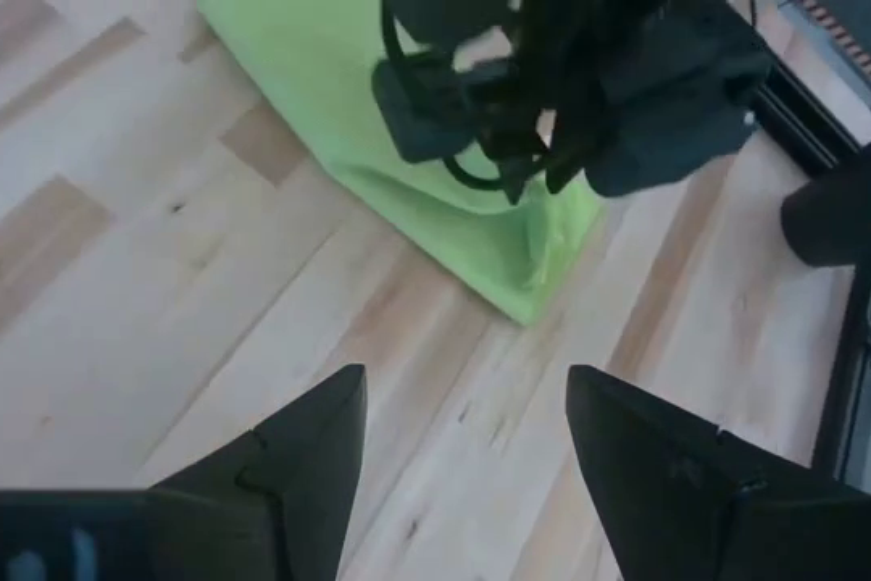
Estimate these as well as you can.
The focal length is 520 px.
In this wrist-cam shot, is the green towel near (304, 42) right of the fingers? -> No
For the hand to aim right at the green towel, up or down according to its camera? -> up
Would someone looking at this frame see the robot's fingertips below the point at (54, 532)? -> No
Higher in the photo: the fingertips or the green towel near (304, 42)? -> The green towel near (304, 42)
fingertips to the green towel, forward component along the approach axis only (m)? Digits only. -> 0.296
